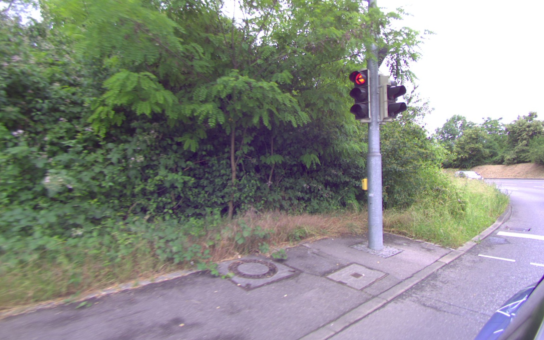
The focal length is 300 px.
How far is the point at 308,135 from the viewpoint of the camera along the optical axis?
7558 millimetres

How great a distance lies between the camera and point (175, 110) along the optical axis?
194 inches

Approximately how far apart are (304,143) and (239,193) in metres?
2.05

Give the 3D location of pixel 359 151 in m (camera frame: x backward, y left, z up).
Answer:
(-6.89, -1.99, 0.41)

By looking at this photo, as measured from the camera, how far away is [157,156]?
5.27 meters

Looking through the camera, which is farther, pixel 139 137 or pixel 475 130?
pixel 475 130

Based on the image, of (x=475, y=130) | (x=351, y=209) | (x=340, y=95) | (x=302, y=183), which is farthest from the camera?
(x=475, y=130)

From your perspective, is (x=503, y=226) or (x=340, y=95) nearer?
(x=340, y=95)

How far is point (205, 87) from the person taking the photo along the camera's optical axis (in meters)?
5.09

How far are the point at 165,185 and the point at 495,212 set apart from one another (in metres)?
9.42

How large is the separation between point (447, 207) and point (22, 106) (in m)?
8.60

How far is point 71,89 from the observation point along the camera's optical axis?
490 centimetres

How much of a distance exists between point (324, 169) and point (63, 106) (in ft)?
17.8

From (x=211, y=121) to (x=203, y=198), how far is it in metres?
1.58

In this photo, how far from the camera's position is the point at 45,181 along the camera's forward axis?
3.61 m

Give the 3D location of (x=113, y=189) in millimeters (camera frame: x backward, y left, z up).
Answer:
(-4898, 2608, -317)

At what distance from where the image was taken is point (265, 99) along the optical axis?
5095mm

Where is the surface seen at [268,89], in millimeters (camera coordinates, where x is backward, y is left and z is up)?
(-4638, 65, 1200)

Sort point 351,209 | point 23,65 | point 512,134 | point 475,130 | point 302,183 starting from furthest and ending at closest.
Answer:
point 475,130
point 512,134
point 351,209
point 302,183
point 23,65

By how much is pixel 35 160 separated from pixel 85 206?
0.92 metres

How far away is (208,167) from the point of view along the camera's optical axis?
236 inches

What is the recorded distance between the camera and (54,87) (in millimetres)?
4645

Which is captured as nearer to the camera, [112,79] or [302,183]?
[112,79]
